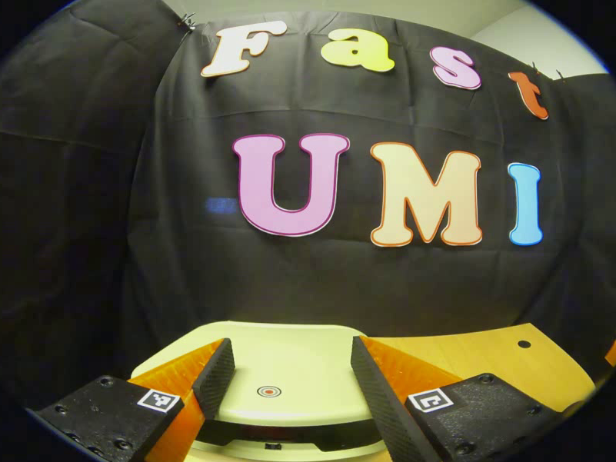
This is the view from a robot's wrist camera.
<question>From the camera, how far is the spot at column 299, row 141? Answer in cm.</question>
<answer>59.7 cm</answer>
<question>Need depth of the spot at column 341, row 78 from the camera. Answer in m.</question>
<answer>0.569 m</answer>
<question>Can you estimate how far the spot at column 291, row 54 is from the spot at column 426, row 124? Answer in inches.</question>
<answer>18.2 in</answer>
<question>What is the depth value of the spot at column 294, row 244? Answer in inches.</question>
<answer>25.2 in</answer>
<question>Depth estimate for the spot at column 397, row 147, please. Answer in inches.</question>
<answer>22.7 in</answer>
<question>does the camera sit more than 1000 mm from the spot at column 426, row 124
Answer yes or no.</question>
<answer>no</answer>
